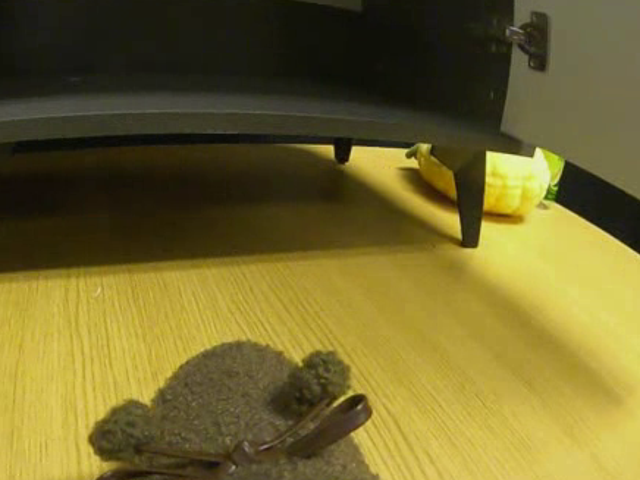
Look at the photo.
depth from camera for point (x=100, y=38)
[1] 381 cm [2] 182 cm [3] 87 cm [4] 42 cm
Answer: 4
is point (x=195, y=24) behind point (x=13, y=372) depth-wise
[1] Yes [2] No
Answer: 1
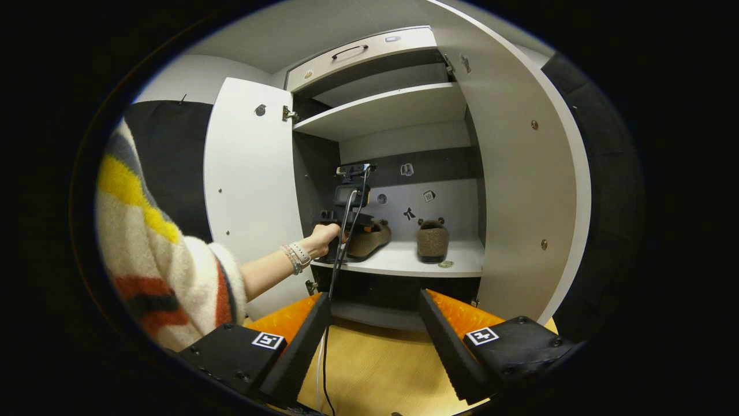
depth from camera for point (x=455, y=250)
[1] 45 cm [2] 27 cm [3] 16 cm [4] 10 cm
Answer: 1
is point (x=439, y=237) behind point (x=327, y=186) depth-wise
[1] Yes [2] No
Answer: 2
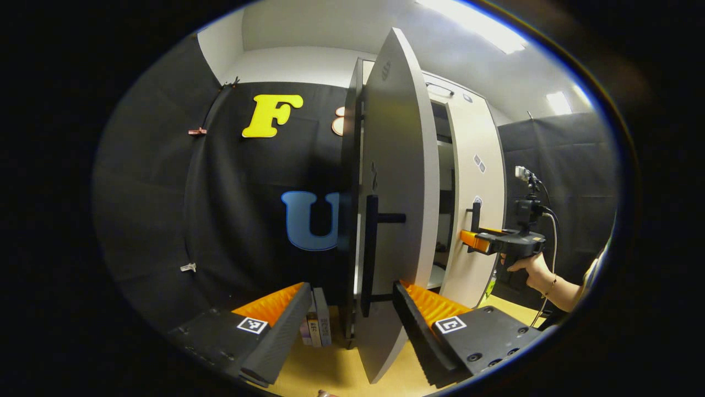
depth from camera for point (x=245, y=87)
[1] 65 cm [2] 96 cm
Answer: 1
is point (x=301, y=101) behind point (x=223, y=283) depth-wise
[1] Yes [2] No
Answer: 1
